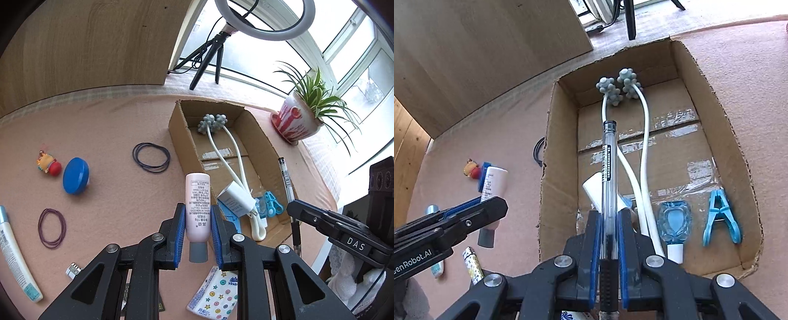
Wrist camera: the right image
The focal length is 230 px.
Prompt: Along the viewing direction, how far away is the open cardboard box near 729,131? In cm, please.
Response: 15.6 centimetres

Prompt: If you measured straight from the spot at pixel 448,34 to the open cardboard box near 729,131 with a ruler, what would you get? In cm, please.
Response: 53.3 centimetres

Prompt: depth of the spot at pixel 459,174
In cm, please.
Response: 41.3 centimetres

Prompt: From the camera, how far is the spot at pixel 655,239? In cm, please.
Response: 17.8 centimetres

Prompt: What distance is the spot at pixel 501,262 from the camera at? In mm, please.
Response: 268 millimetres

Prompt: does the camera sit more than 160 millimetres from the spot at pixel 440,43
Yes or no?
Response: yes

